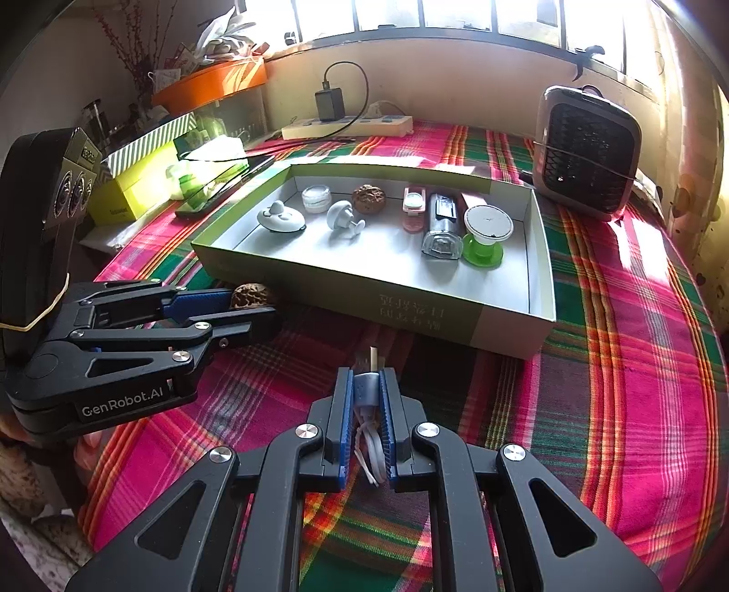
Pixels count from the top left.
Q: What's the depth of pixel [498, 102] in this frame?
A: Approx. 382 mm.
Q: Range to pixel [508, 436]?
A: Approx. 110 mm.
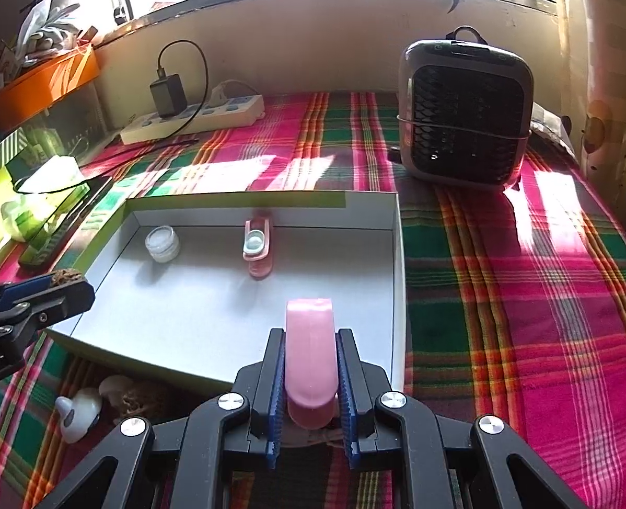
Q: What's the depth of pixel [506, 252] in this frame?
A: Approx. 217 mm.
Q: Range to pixel [463, 448]?
A: Approx. 62 mm.
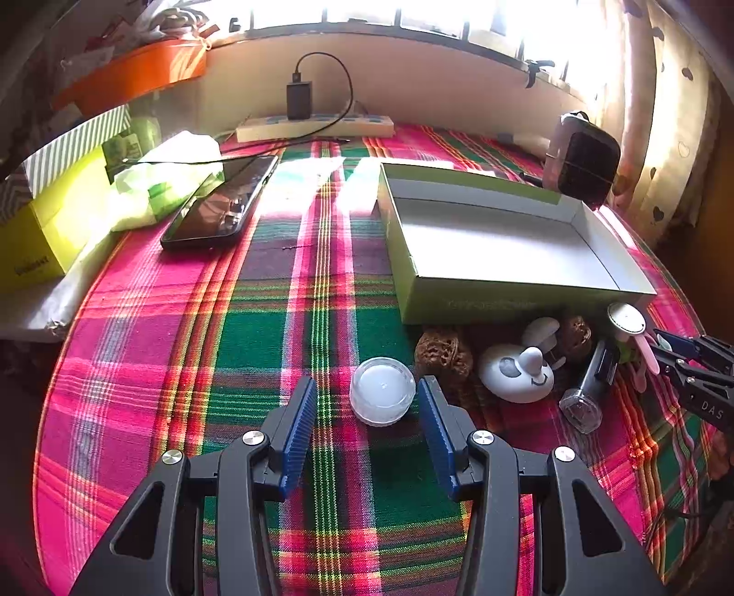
Q: What's the depth of pixel [326, 546] in this frame?
A: Approx. 82 mm.
Q: Range to pixel [348, 353]?
A: Approx. 142 mm.
